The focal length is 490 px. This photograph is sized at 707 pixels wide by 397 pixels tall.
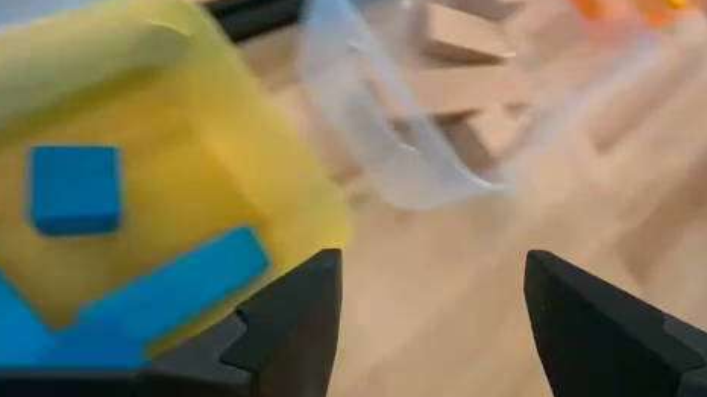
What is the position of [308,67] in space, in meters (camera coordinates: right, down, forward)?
(-0.024, -0.071, 0.267)

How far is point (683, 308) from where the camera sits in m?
0.35

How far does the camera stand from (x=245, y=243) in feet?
0.74

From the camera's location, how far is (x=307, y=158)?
0.19 meters

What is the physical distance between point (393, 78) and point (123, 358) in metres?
0.15

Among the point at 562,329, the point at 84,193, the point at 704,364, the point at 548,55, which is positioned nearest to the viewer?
the point at 704,364

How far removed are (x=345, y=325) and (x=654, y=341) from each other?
0.20 m

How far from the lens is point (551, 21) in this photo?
379 mm

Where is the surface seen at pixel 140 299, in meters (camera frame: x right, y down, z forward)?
(-0.083, 0.039, 0.201)

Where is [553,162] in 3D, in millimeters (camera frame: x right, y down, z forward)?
(142, -25, 339)

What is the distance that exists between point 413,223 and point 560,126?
0.505ft

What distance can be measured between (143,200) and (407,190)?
0.13 m

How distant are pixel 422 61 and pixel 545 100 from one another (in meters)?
0.11

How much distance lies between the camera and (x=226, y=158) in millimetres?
247

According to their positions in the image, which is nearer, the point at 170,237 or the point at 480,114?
the point at 170,237

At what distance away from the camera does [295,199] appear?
22.4 centimetres

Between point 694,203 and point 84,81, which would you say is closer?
point 84,81

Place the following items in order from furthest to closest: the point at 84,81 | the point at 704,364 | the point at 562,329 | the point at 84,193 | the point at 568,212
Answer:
the point at 568,212 > the point at 84,81 > the point at 84,193 > the point at 562,329 > the point at 704,364

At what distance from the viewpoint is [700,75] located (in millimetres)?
449

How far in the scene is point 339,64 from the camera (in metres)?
0.24

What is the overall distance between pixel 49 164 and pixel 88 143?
37mm

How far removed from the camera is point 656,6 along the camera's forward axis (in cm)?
34.7

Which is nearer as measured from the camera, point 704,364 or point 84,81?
point 704,364
